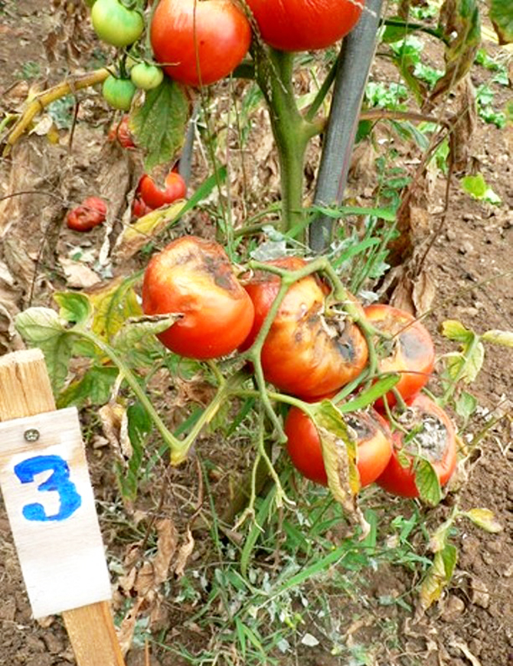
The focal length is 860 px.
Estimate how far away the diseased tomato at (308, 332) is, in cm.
93.5
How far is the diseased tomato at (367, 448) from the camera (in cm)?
98.6
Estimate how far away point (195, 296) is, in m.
0.875
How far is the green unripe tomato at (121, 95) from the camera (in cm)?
91.7
